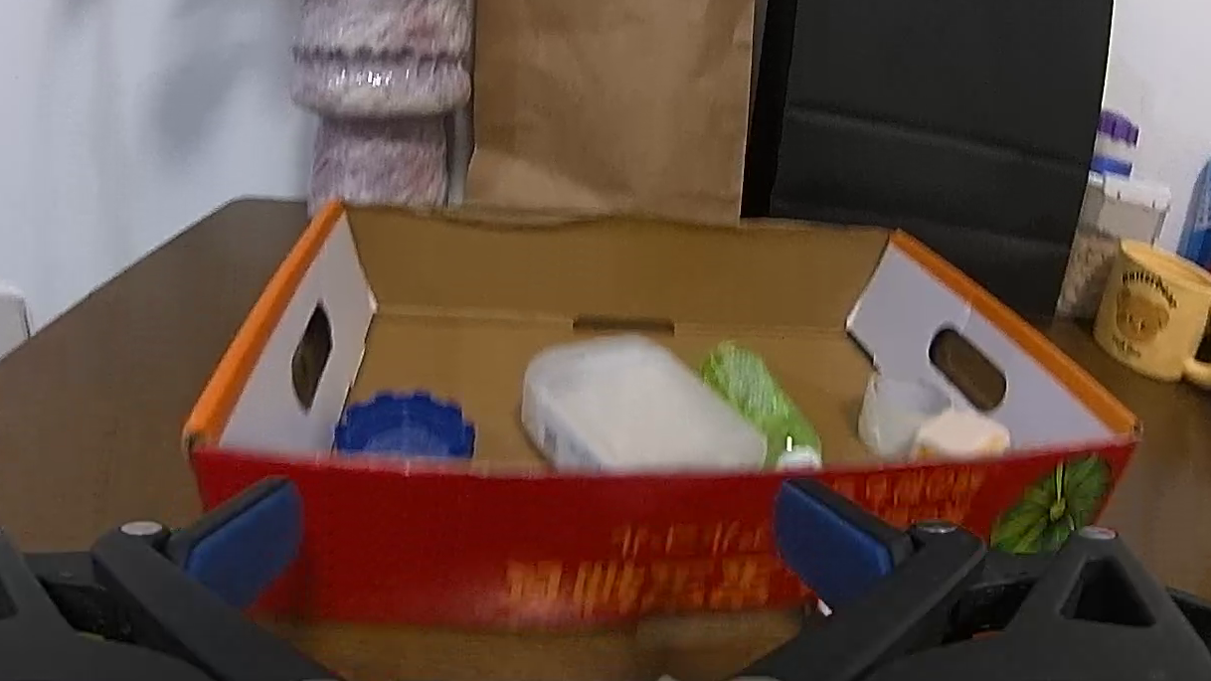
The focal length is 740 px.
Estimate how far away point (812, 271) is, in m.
0.429
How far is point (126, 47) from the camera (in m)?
0.623
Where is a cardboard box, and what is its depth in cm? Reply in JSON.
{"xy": [644, 552], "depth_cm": 20.7}
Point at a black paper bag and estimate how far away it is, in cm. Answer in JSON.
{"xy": [938, 55], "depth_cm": 44.4}
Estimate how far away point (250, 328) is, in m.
0.247
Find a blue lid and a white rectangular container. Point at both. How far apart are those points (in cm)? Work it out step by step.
Blue lid: pixel (403, 427), depth ≈ 29.1 cm
White rectangular container: pixel (634, 403), depth ≈ 28.6 cm
Difference in the image plane ≈ 9.2 cm
Depth difference = 29.1 − 28.6 = 0.5 cm
Distance = √(difference in the image plane² + depth difference²) = √(9.2² + 0.5²) = 9.2 cm
